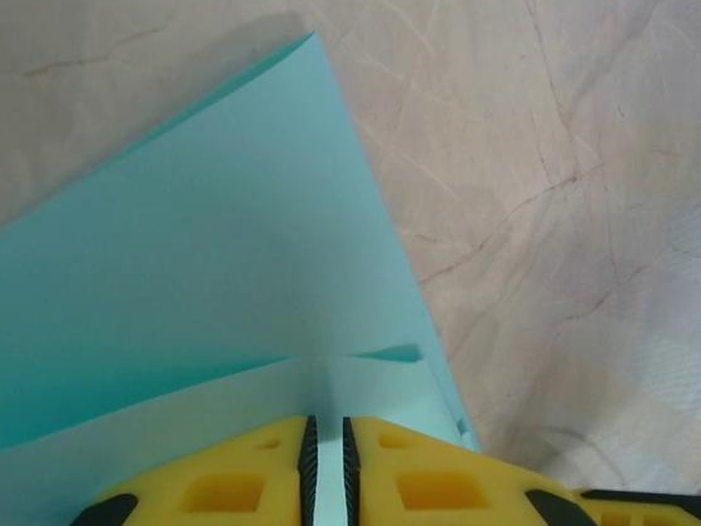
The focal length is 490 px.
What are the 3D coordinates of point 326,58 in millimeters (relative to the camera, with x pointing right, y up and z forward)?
(-4, 31, 73)

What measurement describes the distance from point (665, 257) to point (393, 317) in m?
0.136

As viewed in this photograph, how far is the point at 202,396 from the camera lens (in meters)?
0.078

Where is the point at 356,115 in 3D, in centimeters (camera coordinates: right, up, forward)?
(0.1, 2.4, 8.0)

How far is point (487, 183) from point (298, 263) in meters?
0.048

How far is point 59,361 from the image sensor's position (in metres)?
0.063

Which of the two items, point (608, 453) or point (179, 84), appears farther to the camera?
point (608, 453)

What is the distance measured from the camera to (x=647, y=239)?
169 millimetres

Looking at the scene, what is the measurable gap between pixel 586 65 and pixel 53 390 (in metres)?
0.124

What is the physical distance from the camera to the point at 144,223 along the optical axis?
0.210ft

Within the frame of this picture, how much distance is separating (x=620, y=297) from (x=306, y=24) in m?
0.148

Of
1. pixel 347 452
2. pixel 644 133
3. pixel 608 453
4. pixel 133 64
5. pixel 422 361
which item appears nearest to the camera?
pixel 133 64

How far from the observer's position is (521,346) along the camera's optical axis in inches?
5.47

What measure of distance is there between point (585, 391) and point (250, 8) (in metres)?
0.169

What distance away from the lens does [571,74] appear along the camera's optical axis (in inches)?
4.43

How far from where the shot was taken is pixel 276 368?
0.281 feet

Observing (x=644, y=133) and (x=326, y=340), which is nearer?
(x=326, y=340)

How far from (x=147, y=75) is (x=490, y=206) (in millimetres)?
76

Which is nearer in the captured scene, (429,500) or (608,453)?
(429,500)

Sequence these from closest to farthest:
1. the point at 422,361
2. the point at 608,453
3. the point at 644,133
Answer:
the point at 422,361
the point at 644,133
the point at 608,453

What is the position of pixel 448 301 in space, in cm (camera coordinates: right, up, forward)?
(2.2, -0.8, 11.1)

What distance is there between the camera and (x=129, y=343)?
0.222 ft

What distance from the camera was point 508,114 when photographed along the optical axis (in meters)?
0.103
